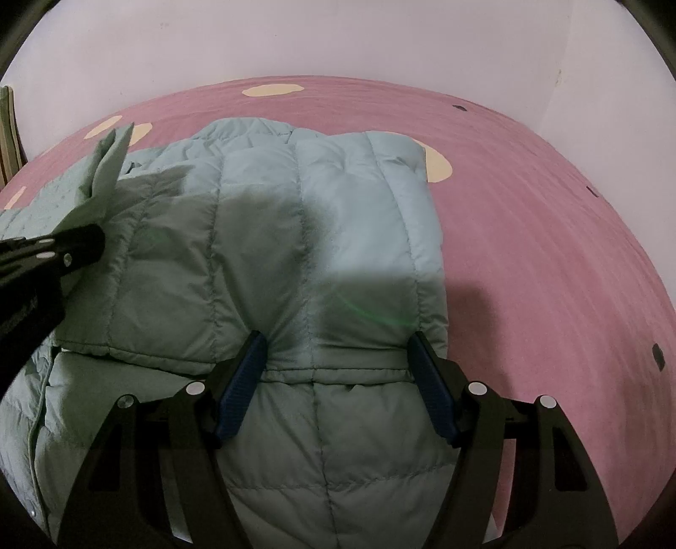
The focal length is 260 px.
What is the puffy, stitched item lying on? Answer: A pink sheet with spots
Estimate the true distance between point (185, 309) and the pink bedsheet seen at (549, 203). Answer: I'd say 37.1 cm.
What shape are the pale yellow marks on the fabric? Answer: Rounded, like spots or ovals
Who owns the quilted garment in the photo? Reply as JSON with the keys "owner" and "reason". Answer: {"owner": null, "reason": "The photo can't show who the garment belongs to."}
